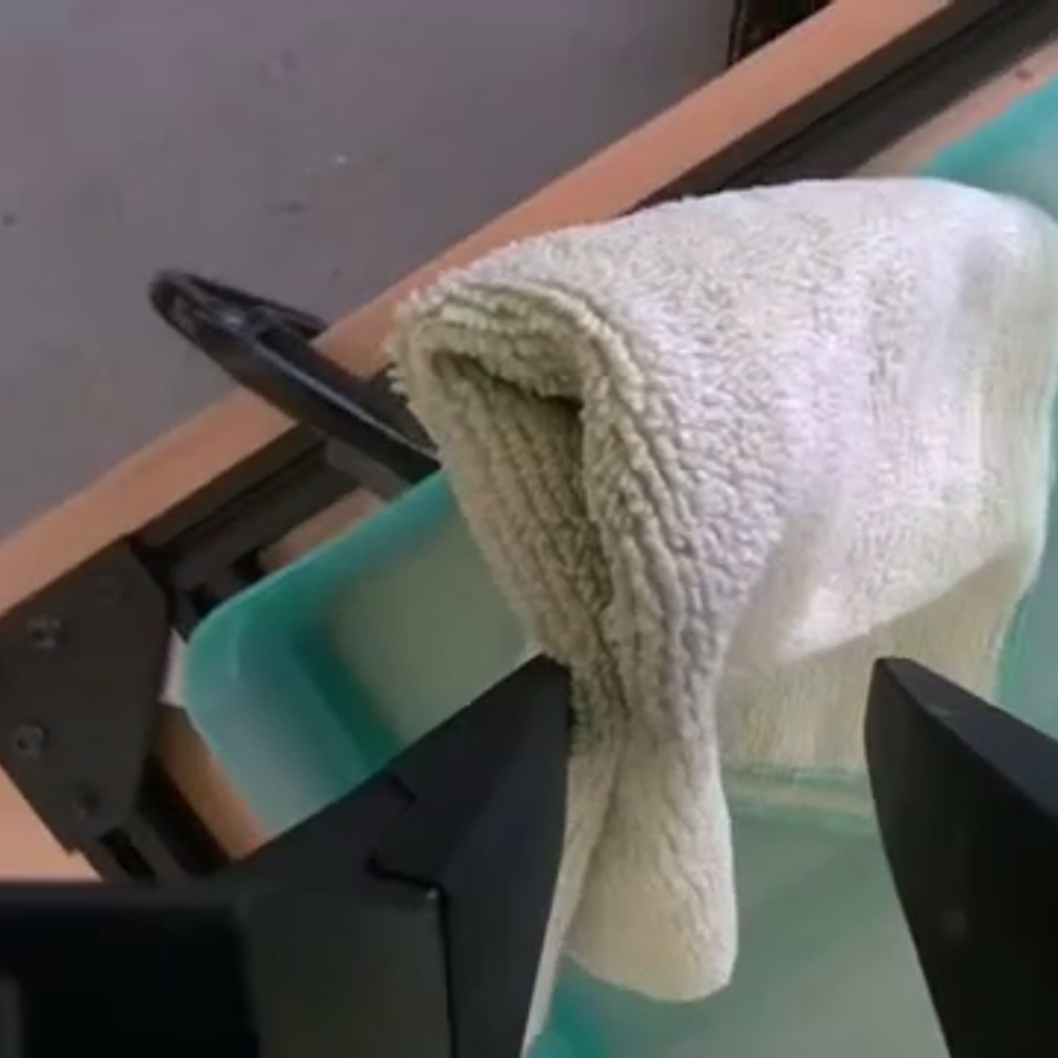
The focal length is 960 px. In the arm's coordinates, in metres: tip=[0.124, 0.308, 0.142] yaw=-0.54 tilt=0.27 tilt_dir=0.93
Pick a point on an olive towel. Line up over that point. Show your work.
Olive towel: pixel (783, 501)
Where the gripper would land: (731, 704)
Offset right in the image: about 0.007 m
Offset up in the image: about 0.023 m
Image right, in the arm's axes = (cos(yaw), sin(yaw)) = (cos(-0.54), sin(-0.54)) = (0.858, -0.514)
Image up, in the arm's axes = (-sin(yaw), cos(yaw)) = (0.514, 0.858)
Move = offset right * image right + offset up * image up = 0.007 * (0.858, -0.514) + 0.023 * (0.514, 0.858) = (0.018, 0.016) m
Goal = tip + move = (0.124, 0.308) + (0.018, 0.016) = (0.142, 0.324) m
Distance to move = sqrt(0.018^2 + 0.016^2) = 0.024 m
Lined up already (within 0.02 m)? 0.024 >= 0.02, so no
